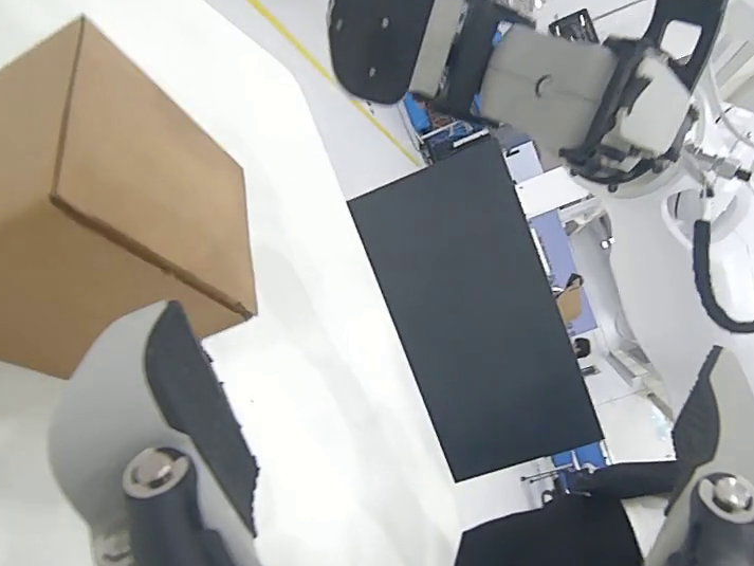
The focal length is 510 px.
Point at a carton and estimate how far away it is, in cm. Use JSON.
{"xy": [61, 195], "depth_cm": 12.3}
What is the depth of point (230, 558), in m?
0.07
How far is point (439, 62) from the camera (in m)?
0.21
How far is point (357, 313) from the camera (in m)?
0.54
